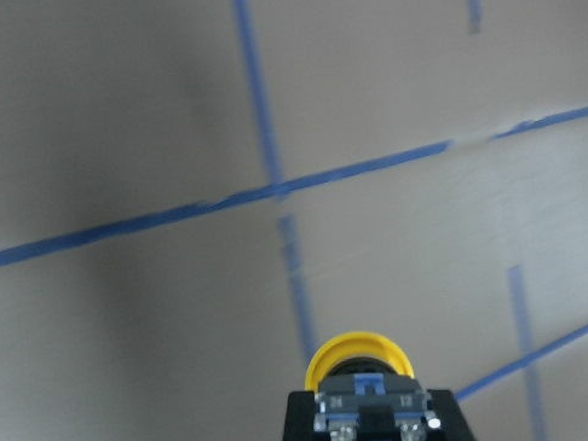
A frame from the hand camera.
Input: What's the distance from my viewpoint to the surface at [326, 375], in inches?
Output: 7.3 inches from the camera.
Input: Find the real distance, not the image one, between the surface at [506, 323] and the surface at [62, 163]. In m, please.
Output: About 0.443 meters.
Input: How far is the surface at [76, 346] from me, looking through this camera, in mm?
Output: I'd estimate 401 millimeters.
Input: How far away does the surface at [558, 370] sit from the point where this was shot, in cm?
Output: Estimated at 60.5 centimeters.
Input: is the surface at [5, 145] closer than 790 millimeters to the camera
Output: Yep
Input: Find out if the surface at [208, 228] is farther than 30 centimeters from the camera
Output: Yep
